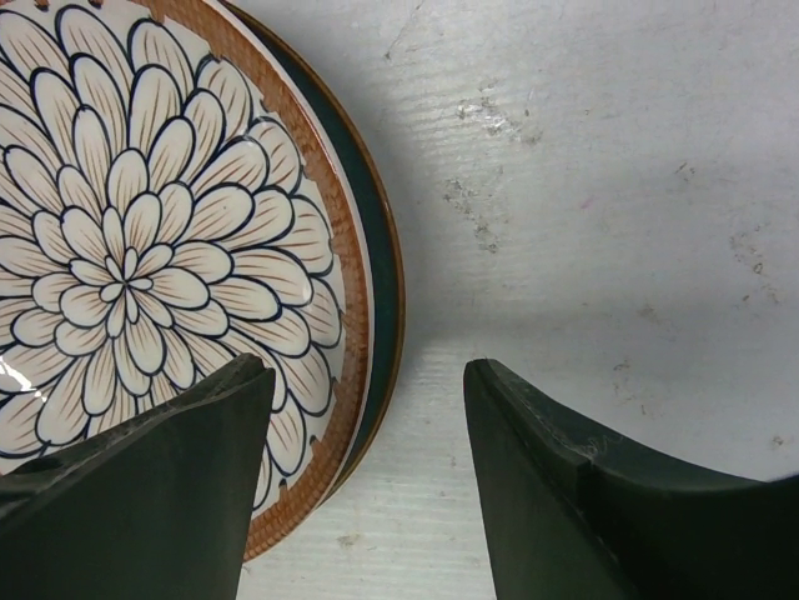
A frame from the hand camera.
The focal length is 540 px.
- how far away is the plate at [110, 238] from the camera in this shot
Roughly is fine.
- Estimated at 20 cm.
